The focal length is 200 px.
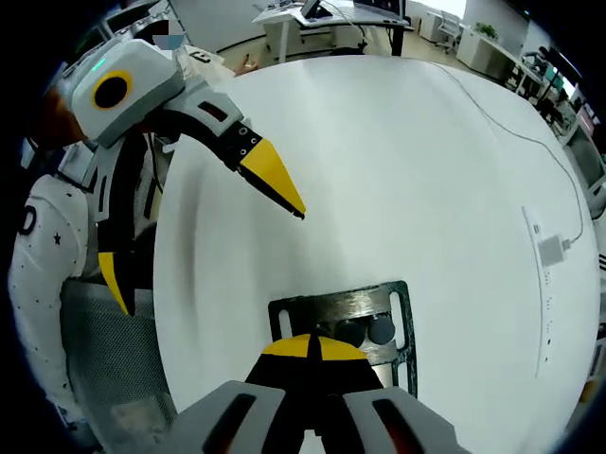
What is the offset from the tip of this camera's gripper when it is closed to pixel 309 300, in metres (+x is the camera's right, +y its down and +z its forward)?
(-0.006, -0.015, 0.023)

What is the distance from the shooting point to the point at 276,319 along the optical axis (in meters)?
0.184

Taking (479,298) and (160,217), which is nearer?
(479,298)

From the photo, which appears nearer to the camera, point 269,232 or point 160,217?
point 269,232

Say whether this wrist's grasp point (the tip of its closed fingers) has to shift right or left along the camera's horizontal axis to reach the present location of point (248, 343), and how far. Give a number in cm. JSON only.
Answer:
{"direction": "left", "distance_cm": 7.0}

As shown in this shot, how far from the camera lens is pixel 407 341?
6.36 inches

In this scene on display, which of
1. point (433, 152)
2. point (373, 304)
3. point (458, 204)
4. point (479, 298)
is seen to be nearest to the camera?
point (373, 304)

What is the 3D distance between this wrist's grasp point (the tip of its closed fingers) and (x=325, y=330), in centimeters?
1.2

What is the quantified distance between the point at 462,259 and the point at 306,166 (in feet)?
0.706

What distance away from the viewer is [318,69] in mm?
308

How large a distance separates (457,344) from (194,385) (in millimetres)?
315

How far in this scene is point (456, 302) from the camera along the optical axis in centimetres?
16.8

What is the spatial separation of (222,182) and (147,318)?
23.4 centimetres

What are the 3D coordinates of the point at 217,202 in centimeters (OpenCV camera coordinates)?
(-12.1, -4.7, 23.5)

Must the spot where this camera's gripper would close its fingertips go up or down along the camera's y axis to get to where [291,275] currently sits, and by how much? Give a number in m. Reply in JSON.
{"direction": "up", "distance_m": 0.025}

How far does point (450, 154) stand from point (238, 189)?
0.296 meters

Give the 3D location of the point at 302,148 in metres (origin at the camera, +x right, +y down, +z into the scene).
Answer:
(-0.012, -0.119, 0.243)

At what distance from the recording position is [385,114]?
0.813 feet

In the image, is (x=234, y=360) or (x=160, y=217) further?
(x=160, y=217)

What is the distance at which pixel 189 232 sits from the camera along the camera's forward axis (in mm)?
228

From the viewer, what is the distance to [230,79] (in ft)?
1.134

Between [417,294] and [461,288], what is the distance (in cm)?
5.9

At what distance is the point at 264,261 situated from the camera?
0.206 meters

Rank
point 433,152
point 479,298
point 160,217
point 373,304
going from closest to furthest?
1. point 373,304
2. point 479,298
3. point 433,152
4. point 160,217

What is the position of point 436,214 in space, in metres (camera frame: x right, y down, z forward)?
(0.144, -0.029, 0.198)

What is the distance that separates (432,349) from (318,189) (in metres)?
0.217

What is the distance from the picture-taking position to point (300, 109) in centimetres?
26.8
